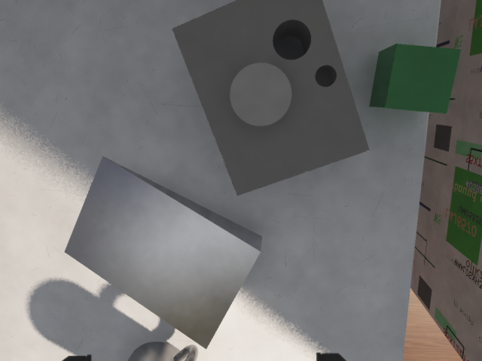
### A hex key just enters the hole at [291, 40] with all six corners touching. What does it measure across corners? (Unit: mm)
28

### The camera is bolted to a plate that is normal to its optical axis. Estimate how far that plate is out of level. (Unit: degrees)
14

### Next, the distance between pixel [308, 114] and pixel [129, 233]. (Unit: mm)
218

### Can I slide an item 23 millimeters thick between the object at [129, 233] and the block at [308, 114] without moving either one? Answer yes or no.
Yes

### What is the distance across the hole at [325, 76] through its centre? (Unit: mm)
16

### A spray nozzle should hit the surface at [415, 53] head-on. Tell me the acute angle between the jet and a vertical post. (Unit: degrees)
0

